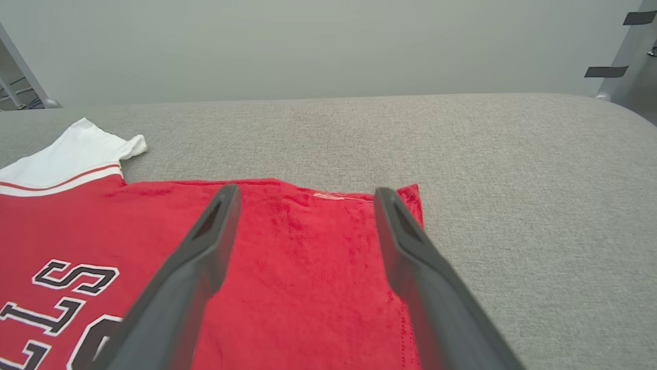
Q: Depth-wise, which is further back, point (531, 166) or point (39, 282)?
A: point (531, 166)
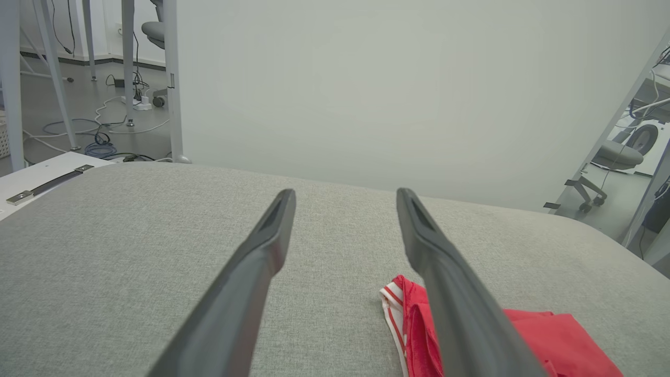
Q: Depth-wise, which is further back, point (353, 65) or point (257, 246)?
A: point (353, 65)
